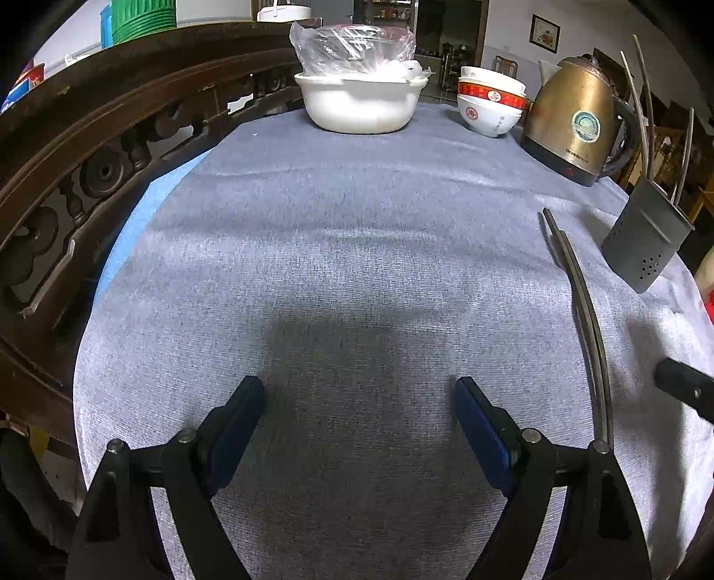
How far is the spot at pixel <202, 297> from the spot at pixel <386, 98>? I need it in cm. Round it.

29 cm

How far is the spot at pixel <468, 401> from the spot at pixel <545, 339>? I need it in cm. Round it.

8 cm

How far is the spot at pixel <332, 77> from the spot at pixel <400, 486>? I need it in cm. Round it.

37 cm

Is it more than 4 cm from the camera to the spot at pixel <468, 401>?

yes

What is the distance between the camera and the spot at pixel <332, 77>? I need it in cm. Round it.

23 cm

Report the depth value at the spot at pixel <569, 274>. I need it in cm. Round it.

16 cm

